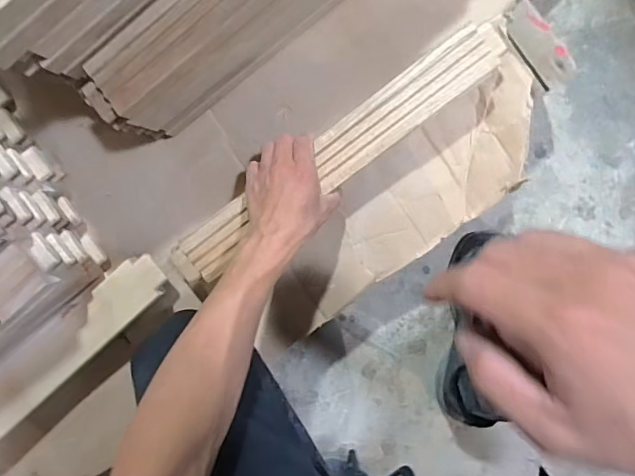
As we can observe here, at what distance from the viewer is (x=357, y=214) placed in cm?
54.2

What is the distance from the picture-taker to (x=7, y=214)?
0.432m

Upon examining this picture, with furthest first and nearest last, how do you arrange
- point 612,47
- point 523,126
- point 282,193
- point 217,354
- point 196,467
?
point 612,47, point 523,126, point 282,193, point 217,354, point 196,467

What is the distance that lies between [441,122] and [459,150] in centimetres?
3.9

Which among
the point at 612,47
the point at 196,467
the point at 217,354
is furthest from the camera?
the point at 612,47

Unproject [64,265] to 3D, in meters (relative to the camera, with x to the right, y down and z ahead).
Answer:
(-0.271, 0.030, 0.478)

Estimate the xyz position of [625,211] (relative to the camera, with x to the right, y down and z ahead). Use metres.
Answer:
(0.409, -0.035, 0.630)

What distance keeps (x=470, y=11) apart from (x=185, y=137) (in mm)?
350

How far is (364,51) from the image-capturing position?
51.3 centimetres

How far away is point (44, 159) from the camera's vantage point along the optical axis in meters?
0.531

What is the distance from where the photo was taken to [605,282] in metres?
0.172

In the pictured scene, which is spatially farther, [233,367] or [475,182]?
[475,182]

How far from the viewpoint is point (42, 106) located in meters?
0.539

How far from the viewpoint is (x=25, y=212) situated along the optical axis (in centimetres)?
45.9

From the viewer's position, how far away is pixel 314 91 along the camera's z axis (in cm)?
52.6

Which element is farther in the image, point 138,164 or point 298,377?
point 298,377

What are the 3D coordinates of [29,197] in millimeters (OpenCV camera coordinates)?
(-312, -44, 481)

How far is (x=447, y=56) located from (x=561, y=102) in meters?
0.243

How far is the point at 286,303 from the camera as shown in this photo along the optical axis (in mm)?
559

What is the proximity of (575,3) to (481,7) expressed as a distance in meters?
0.195

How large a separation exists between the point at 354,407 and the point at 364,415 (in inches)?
0.76

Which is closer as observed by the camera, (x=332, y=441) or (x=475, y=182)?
(x=475, y=182)

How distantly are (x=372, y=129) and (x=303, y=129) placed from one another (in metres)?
0.096
